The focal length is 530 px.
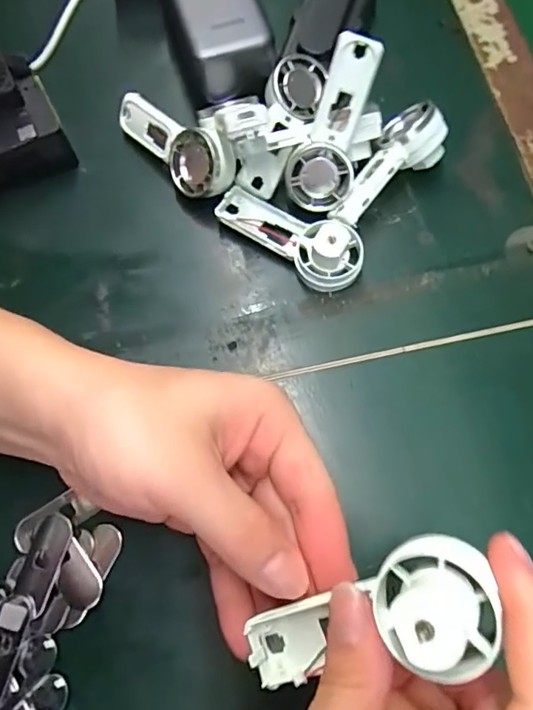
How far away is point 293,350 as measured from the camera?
30.7 cm

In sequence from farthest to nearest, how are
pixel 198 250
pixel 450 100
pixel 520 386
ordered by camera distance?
pixel 450 100 → pixel 198 250 → pixel 520 386

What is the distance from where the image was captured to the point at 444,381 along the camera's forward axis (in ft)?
0.981

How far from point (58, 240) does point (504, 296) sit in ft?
0.920

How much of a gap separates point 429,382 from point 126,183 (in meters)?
0.232

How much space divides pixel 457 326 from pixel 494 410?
53mm

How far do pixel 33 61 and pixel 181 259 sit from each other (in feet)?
0.533

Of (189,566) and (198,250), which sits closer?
(189,566)

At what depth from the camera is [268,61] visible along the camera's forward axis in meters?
0.333

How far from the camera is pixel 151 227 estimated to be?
0.336 meters

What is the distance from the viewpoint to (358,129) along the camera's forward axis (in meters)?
0.307

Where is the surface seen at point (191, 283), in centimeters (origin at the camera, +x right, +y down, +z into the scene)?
(-4.5, -4.3, 32.2)

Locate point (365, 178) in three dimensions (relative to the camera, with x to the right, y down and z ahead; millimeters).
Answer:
(62, -109, 321)

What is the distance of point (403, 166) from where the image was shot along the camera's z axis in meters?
0.323

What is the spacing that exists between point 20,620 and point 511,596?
22.6 cm

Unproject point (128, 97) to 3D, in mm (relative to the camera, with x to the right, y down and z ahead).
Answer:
(-87, -166, 343)

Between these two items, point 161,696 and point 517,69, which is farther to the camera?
point 517,69

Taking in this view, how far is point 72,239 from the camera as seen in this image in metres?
0.340

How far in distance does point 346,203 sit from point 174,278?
0.115m

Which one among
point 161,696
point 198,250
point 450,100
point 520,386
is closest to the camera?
point 161,696

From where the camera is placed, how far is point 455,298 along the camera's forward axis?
1.025ft

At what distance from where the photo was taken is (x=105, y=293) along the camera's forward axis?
32.4 centimetres
